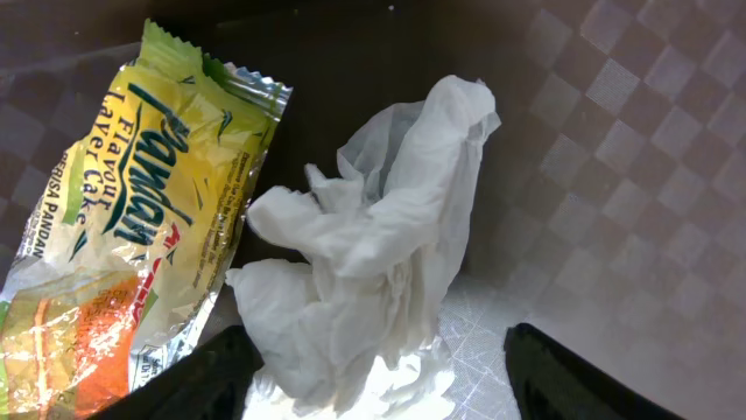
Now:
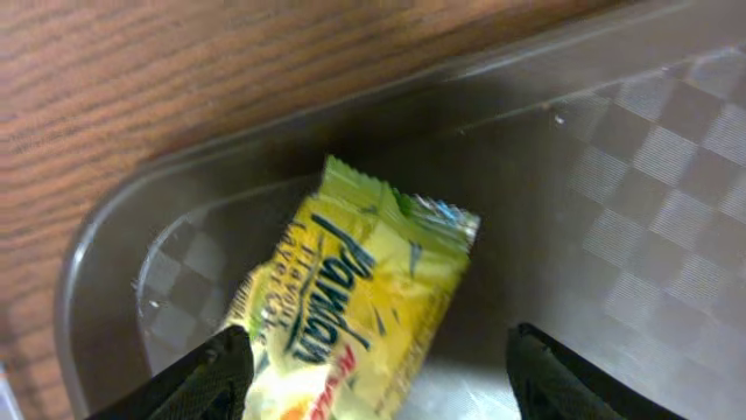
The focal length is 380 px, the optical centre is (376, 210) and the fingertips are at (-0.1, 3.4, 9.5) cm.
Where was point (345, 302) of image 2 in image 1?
[166, 177]
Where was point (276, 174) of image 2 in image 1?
[93, 39]
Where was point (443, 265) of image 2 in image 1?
[246, 130]
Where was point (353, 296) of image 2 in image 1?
[174, 172]
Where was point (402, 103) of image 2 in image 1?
out of view
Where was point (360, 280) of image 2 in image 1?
[180, 154]
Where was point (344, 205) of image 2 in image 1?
[162, 75]
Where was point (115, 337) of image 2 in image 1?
out of view
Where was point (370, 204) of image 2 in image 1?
[187, 74]
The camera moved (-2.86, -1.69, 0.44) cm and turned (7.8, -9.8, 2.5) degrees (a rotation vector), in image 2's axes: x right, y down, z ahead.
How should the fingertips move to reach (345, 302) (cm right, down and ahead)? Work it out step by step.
Same point in image 1: (166, 177)
Lens distortion: small
With the camera's turn undone = (166, 177) rotated by (-7.8, 9.8, -2.5) degrees = (244, 237)
Disparity in x = 244 - 345 = -101 px
Pixels from centre = 244 - 376 = -132 px
Depth = (focal length * move right - pixels from centre * move ahead) / disparity = (380 * (-2.86) - (-132) * 0.44) / (-101) = (-1086.8 - (-58.08)) / (-101) = -1028.72 / (-101) = 10.2 cm
Right of the camera = (x - centre x) * depth / focal length = (345 - 376) * 10.2 / 380 = -0.8 cm
Down from the camera = (y - centre y) * depth / focal length = (302 - 210) * 10.2 / 380 = 2.5 cm
From the fingertips = (right, down, depth) - fingertips = (-0.8, 2.5, 10.2) - (-0.1, 3.4, 9.5) = (-0.7, -0.9, 0.7) cm
Would the fingertips close on that exact spot? maybe
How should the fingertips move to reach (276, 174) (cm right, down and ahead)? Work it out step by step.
Same point in image 1: (93, 39)
Lens distortion: small
With the camera's turn undone = (93, 39) rotated by (-7.8, 9.8, -2.5) degrees = (188, 121)
Disparity in x = 188 - 276 = -88 px
Pixels from centre = 188 - 376 = -188 px
Depth = (focal length * move right - pixels from centre * move ahead) / disparity = (380 * (-2.86) - (-188) * 0.44) / (-88) = (-1086.8 - (-82.72)) / (-88) = -1004.08 / (-88) = 11.4 cm
Right of the camera = (x - centre x) * depth / focal length = (276 - 376) * 11.4 / 380 = -3.0 cm
Down from the camera = (y - centre y) * depth / focal length = (174 - 210) * 11.4 / 380 = -1.1 cm
From the fingertips = (right, down, depth) - fingertips = (-3.0, -1.1, 11.4) - (-0.1, 3.4, 9.5) = (-2.9, -4.5, 1.9) cm
Would the fingertips close on that exact spot? no
